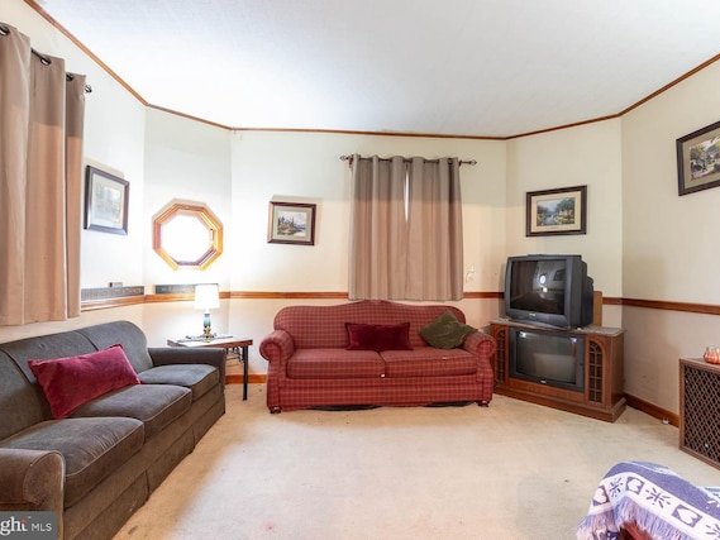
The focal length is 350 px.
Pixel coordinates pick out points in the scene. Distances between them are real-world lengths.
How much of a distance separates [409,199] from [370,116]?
959mm

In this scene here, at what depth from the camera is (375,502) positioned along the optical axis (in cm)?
185

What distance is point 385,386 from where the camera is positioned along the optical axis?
3.12 m

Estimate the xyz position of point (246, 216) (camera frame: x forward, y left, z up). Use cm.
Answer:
(398, 126, 59)

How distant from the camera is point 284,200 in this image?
13.2 ft

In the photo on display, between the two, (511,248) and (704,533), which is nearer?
(704,533)

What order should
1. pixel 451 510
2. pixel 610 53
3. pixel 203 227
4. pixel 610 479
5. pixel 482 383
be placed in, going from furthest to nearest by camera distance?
pixel 203 227 → pixel 482 383 → pixel 610 53 → pixel 451 510 → pixel 610 479

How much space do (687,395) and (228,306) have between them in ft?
13.3

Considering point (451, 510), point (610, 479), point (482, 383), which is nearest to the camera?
point (610, 479)

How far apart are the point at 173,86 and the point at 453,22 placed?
7.93 feet

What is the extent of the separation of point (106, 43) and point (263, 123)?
148 centimetres

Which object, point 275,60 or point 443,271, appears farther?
point 443,271

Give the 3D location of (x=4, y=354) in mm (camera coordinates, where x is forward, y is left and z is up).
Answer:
(1914, 1846, -441)

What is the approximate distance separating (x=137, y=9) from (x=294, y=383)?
2.84 metres

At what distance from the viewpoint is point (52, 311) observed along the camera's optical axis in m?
2.19

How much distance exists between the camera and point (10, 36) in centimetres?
195

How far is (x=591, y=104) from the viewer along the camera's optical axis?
3.24 meters

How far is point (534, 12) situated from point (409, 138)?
2045 mm

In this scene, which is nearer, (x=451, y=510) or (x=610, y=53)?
(x=451, y=510)

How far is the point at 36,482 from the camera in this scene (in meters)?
1.23

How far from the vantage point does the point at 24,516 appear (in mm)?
1236

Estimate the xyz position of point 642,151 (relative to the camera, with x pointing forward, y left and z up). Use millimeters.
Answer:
(3148, -2615, 1101)

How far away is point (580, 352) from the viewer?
3.03 m
